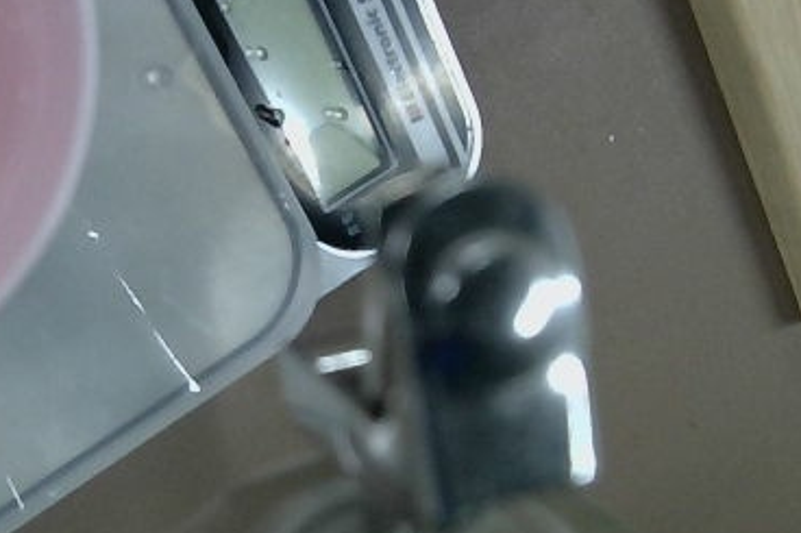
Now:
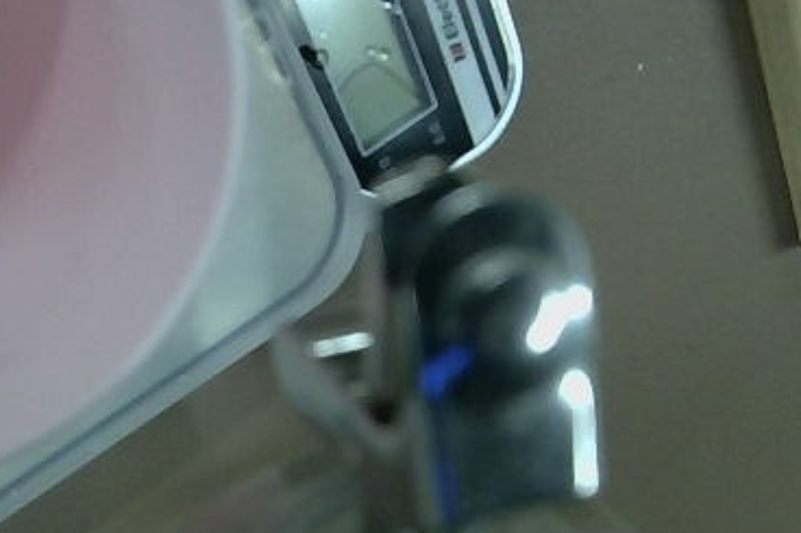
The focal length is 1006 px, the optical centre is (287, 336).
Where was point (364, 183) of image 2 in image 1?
[322, 236]
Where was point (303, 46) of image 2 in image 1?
[258, 105]
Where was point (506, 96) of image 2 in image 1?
[466, 156]
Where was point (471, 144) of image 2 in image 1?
hidden
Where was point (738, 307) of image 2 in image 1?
[743, 384]
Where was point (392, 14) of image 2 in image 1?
[346, 74]
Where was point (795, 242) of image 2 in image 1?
[796, 317]
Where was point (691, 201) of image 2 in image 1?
[678, 272]
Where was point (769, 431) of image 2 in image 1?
[793, 519]
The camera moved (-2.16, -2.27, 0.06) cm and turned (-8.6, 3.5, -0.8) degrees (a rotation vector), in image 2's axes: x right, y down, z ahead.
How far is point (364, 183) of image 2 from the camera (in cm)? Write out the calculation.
Same point in image 1: (322, 236)
Lens distortion: small
Corrected for the turn = (322, 236) rotated by (8.6, -3.5, 0.8) degrees = (263, 80)
Disparity in y = 80 - 183 = -103 px
Pixels from centre = 80 - 336 = -256 px
Depth = (focal length * move down - pixels from centre * move ahead) / disparity = (1006 * (-2.27) - (-256) * 0.06) / (-103) = (-2283.62 - (-15.36)) / (-103) = -2268.26 / (-103) = 22.0 cm
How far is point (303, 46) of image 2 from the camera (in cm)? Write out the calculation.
Same point in image 1: (258, 105)
Lens distortion: small
Corrected for the turn = (258, 105) rotated by (8.6, -3.5, 0.8) degrees = (198, -63)
Disparity in y = -63 - 46 = -109 px
Pixels from centre = -63 - 336 = -399 px
Depth = (focal length * move down - pixels from centre * move ahead) / disparity = (1006 * (-2.27) - (-399) * 0.06) / (-109) = (-2283.62 - (-23.94)) / (-109) = -2259.68 / (-109) = 20.7 cm
